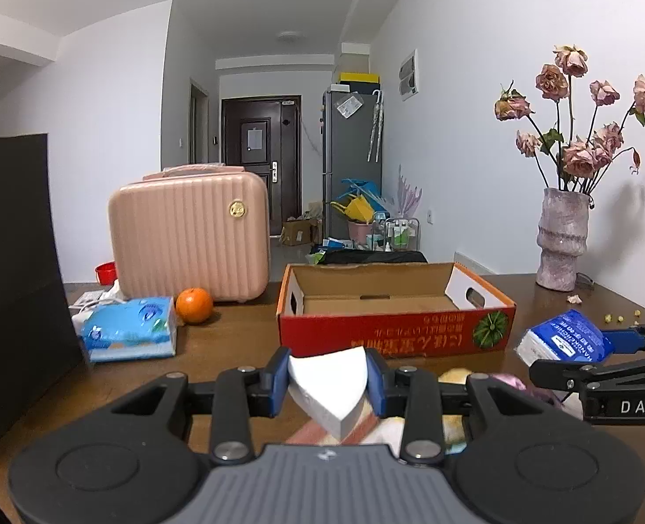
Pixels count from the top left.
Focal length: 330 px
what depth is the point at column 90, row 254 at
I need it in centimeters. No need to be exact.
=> approx. 258 centimeters
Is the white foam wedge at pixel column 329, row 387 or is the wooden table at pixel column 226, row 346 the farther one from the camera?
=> the wooden table
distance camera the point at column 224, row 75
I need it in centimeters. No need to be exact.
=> approx. 418 centimeters
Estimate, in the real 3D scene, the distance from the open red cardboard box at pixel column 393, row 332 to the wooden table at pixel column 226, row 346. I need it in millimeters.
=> approx. 238 millimeters
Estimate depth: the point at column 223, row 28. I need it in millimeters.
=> approx. 2924 millimeters
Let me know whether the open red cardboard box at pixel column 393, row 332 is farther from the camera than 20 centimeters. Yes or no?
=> yes
